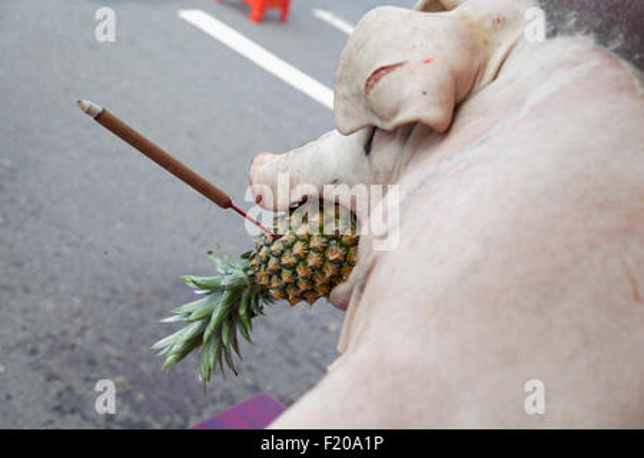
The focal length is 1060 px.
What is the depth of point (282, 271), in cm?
132.4
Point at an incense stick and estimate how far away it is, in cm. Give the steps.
Position in the image: (163, 159)
Edge pixels: (79, 100), (276, 238)
Size in pixels = √((276 - 79)² + (238 - 100)²) = 241 px
Actual size ≈ 25.0 cm
Distance = focal length · actual size / size in pixels = 1060 · 25.0 / 241 = 110.0 cm
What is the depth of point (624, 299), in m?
0.956
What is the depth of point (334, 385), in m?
0.932
